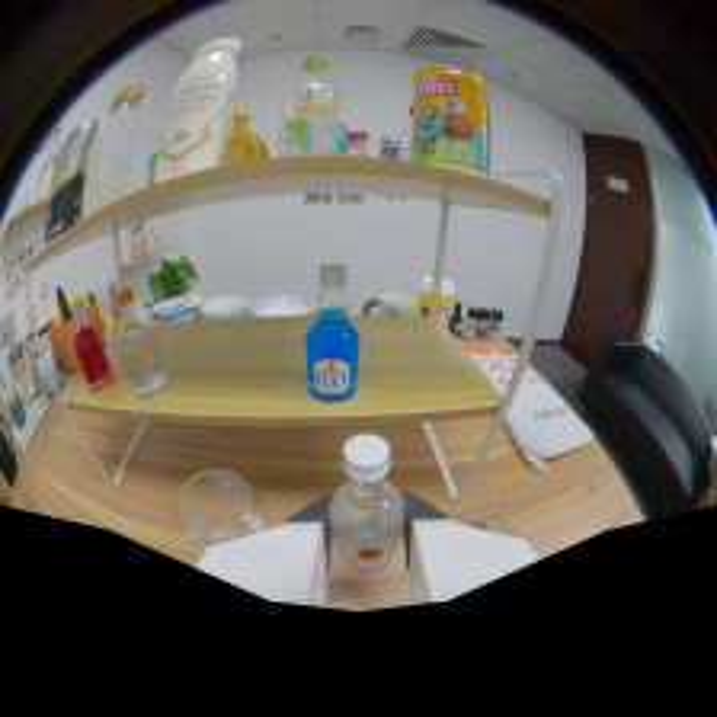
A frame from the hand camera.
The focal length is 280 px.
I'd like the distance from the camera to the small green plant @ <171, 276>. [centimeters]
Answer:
~113.7 cm
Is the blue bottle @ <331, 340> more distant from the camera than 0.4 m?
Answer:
no
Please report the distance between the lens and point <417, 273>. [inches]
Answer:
~78.8 in
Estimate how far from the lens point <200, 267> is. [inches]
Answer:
~69.8 in
